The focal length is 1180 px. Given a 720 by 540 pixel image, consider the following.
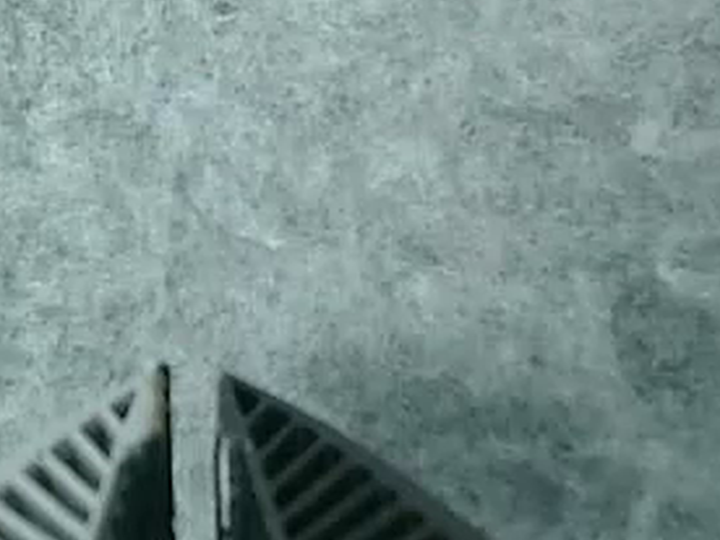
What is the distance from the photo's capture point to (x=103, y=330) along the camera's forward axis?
17.6 centimetres

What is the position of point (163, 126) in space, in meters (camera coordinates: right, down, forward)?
(-0.032, -0.023, 0.186)

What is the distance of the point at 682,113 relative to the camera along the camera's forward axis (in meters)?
0.187

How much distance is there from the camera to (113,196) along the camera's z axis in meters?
0.183

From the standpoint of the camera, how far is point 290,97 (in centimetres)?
18.8

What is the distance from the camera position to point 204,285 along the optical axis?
17.8cm

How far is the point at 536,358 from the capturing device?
174 millimetres

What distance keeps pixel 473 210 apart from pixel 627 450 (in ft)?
0.137

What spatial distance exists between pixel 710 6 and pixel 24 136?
11.3 cm

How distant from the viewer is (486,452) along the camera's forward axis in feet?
0.556

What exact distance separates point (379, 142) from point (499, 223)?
2.3 cm

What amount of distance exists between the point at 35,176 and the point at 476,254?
0.070 m

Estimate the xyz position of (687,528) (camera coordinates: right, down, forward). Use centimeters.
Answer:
(4.5, 3.5, 16.6)

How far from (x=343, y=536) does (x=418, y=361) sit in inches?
2.86

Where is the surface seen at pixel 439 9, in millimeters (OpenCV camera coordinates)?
(13, -43, 193)

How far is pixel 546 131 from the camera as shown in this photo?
0.610 ft

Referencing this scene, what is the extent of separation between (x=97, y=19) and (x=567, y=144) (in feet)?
0.261

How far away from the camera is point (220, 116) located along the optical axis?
0.187 metres
